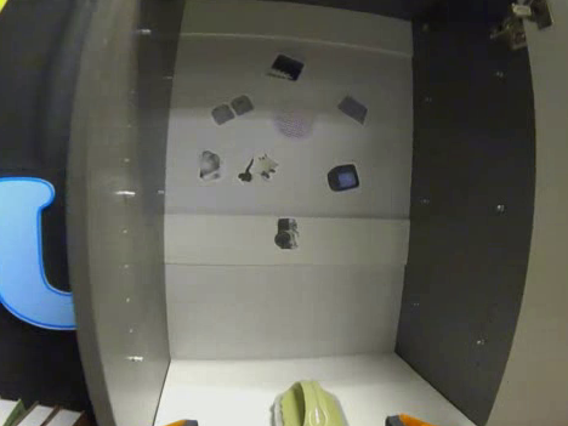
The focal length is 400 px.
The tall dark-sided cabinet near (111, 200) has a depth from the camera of 28cm.
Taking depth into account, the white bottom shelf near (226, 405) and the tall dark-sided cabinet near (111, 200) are 31cm apart.
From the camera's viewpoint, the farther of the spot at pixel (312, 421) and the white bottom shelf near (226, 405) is the white bottom shelf near (226, 405).
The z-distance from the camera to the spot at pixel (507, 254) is 35cm.
